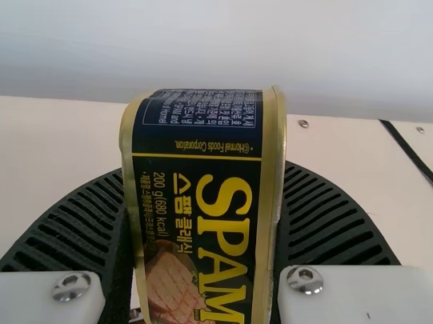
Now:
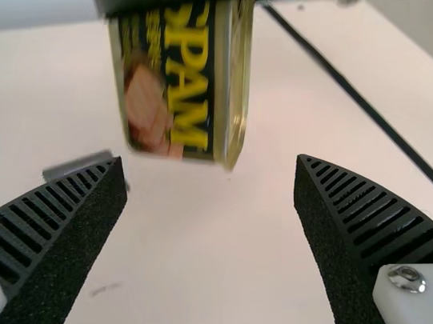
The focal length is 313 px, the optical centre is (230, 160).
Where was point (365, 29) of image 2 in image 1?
out of view
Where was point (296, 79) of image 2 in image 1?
[425, 224]
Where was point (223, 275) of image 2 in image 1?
out of view
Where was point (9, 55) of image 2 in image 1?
[110, 133]
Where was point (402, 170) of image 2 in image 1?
out of view
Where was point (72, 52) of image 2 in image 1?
hidden
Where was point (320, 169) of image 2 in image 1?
on the gripper
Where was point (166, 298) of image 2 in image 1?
out of view
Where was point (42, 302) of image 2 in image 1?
on the gripper
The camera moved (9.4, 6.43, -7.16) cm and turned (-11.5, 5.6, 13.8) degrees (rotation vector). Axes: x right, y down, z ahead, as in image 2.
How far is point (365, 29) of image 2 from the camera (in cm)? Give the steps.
Match in image 1: out of view, so can't triangulate
Estimated depth ≈ 59.7 cm
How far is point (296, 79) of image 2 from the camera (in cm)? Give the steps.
Match in image 1: (425, 224)
Lens distortion: small
With the camera's turn undone = (425, 224) rotated by (11.5, -5.6, -13.8) degrees = (386, 117)
Shift in x = 386 - 296 = 90 px
Pixels from centre = 386 - 230 = 156 px
Depth = (focal length * move right - pixels from centre * move ahead) / shift = (313 * 9.4 - 156 * (-7.16)) / 90 = (2942.2 - (-1116.96)) / 90 = 4059.16 / 90 = 45.1 cm
